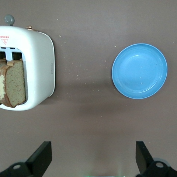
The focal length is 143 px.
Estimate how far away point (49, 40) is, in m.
0.474
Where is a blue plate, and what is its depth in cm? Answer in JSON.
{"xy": [139, 71], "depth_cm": 52.3}
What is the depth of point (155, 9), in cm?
47.4
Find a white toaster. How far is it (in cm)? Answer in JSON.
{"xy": [37, 62], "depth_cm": 37.7}
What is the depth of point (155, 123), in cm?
58.4
